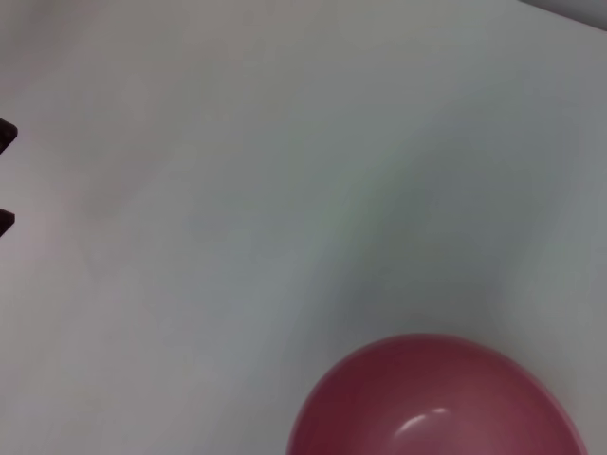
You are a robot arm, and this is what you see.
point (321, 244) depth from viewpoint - 14 inches.
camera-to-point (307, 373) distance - 14 inches.
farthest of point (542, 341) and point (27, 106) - Point (27, 106).
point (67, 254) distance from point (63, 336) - 2 inches.
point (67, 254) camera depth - 15 inches.
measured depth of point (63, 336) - 15 inches.
